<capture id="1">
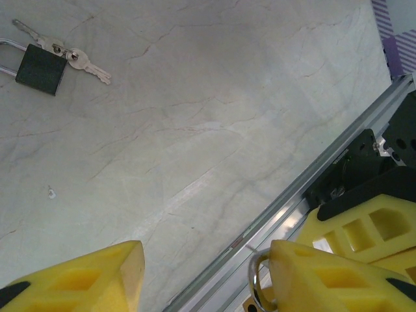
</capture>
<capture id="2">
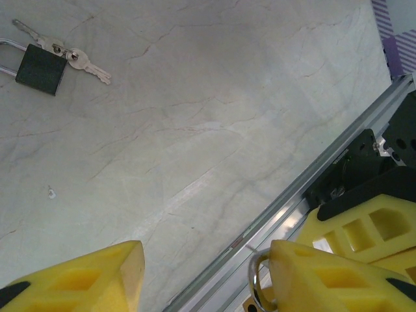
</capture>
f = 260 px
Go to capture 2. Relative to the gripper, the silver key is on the left.
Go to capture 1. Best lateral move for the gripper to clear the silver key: right.
